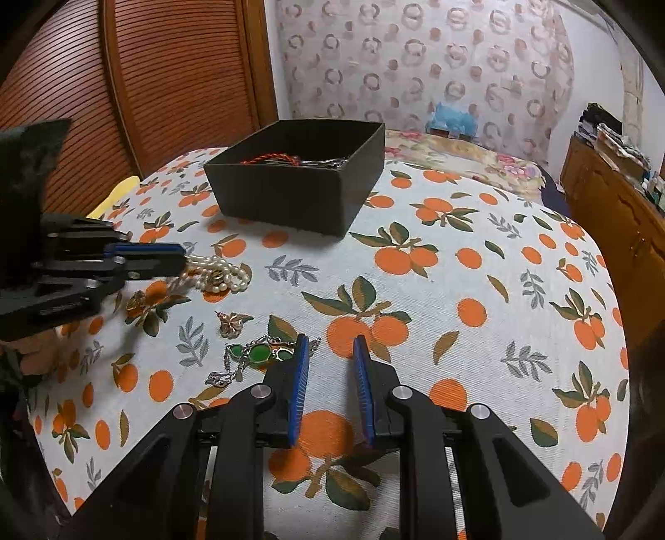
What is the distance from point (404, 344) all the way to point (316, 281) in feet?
0.22

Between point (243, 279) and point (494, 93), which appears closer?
point (243, 279)

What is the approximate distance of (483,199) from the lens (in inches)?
8.56

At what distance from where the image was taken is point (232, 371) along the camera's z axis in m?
0.13

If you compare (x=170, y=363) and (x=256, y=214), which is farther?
(x=256, y=214)

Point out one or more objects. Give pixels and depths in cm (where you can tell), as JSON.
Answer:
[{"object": "bed", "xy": [457, 150], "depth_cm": 100.5}, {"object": "gold ring", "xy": [136, 300]}, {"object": "louvred door", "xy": [166, 83]}, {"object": "gold brooch", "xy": [231, 324], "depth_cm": 14.4}, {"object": "green-stone chain", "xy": [258, 355]}, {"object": "black box", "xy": [299, 183], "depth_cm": 16.6}]

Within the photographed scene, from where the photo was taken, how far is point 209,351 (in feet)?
0.45

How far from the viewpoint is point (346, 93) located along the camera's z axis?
1.66 m

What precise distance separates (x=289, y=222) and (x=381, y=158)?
0.12m

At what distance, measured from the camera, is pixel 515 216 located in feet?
0.65

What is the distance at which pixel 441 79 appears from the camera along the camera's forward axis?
1.30 meters

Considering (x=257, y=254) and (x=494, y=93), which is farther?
(x=494, y=93)

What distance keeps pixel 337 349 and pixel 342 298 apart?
3.4 centimetres

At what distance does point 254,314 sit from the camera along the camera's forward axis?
15.2 centimetres

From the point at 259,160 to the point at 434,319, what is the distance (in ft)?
0.70

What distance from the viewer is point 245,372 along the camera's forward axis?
0.13 m

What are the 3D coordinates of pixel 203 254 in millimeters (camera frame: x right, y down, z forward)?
(-106, -22, 194)

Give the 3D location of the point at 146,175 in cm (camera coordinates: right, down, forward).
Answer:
(-68.9, -39.1, 71.0)
